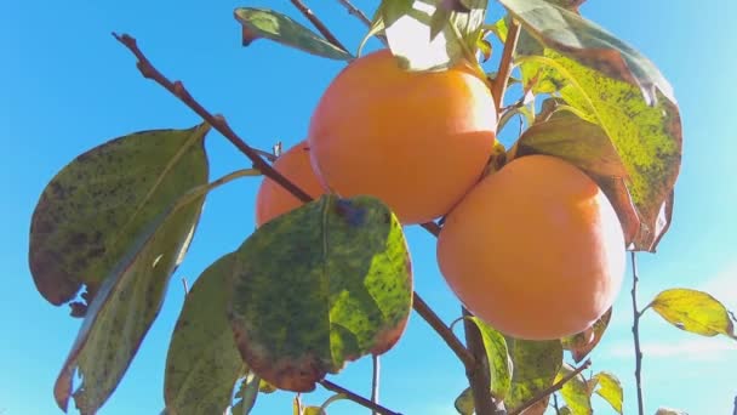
1. depth check: the ripe orange persimmon at x=403, y=134 beyond the yellowing leaf at x=285, y=33? Answer yes or no.
no
2. How far apart are the green leaf with yellow edge at x=630, y=140 and the ripe orange persimmon at x=403, y=134 in real space, point to point (mm)? Digits only.
96
3. Guess how far the green leaf with yellow edge at x=630, y=140 is from the lens. (in mm) Digits only.
452
4. If you measured straight from the yellowing leaf at x=285, y=33 to the thin twig at x=278, y=178 with a ruler, what would you get (mm)? Digits only.
85
